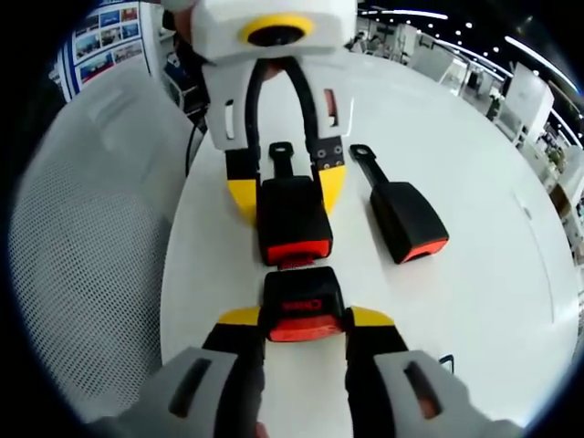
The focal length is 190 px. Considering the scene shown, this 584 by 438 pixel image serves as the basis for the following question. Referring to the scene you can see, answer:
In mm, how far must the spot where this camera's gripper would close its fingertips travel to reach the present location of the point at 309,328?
27

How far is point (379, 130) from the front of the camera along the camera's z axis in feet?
0.858

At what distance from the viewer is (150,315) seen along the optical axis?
0.127 meters

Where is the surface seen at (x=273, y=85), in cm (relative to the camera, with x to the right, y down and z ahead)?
(-6.4, -34.4, 38.8)

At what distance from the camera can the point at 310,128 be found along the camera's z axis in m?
0.121

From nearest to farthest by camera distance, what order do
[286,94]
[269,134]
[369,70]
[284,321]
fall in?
[284,321]
[269,134]
[286,94]
[369,70]

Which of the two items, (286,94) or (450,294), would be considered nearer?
(450,294)

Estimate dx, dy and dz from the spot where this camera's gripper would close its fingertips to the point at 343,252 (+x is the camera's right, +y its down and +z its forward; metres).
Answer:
(0.032, -0.038, 0.025)

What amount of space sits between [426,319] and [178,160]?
0.327m

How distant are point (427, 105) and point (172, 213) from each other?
656mm

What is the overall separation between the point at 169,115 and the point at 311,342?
313 mm

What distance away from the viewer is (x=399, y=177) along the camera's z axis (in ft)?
0.656

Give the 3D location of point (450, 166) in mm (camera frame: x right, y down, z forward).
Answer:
(238, -89, 224)

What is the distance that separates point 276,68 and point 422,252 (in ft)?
0.592

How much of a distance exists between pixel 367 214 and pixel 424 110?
426 millimetres

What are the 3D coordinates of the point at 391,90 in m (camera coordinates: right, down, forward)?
(0.272, -0.390, 0.421)

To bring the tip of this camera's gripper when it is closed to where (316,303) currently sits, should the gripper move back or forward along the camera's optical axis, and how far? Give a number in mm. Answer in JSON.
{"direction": "back", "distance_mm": 20}

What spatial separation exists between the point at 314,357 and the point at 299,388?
0.026 meters

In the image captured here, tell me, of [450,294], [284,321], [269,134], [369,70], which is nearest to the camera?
[284,321]

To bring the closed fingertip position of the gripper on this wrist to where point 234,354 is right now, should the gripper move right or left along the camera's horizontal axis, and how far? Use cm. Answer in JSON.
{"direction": "left", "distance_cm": 2.8}

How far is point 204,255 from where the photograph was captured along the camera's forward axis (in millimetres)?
147

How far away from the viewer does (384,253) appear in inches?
5.87

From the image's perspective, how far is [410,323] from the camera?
115 millimetres

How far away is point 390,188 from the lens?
158 mm

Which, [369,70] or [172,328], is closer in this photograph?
[172,328]

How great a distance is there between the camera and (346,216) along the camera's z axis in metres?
0.169

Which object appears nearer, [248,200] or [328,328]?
[328,328]
